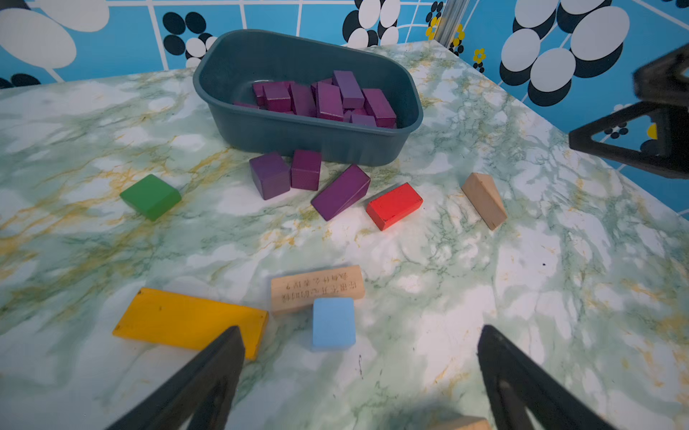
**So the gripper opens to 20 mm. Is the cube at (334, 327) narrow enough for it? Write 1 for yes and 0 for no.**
0

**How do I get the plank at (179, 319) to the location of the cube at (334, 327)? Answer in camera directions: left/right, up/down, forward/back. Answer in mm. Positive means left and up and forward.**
[-107, -8, 7]

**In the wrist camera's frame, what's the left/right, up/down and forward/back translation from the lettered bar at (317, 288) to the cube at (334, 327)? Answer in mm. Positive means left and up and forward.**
[-17, -18, -26]

